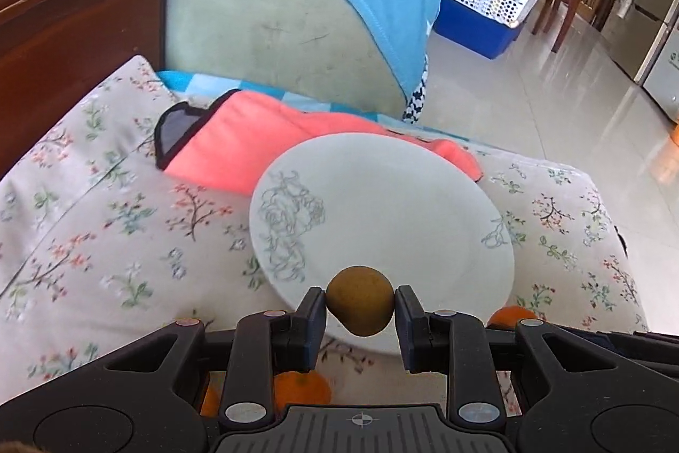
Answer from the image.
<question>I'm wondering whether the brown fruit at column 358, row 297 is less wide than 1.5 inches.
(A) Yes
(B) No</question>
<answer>(A)</answer>
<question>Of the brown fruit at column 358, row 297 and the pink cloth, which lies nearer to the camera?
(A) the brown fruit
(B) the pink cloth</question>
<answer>(A)</answer>
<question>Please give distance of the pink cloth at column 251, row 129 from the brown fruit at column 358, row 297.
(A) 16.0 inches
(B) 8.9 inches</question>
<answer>(B)</answer>
